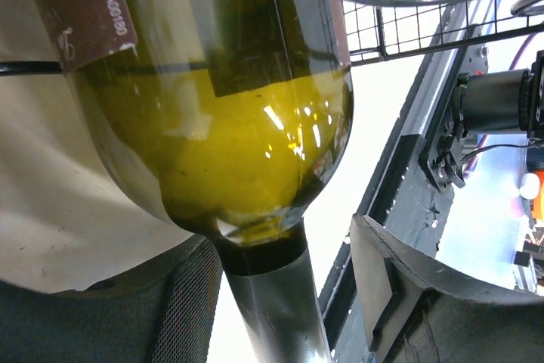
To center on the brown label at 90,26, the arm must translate left.
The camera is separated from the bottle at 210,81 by 6.7 centimeters.
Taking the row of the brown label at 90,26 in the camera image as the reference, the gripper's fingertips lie below it.
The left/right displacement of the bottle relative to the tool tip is 1.7 centimeters to the left.
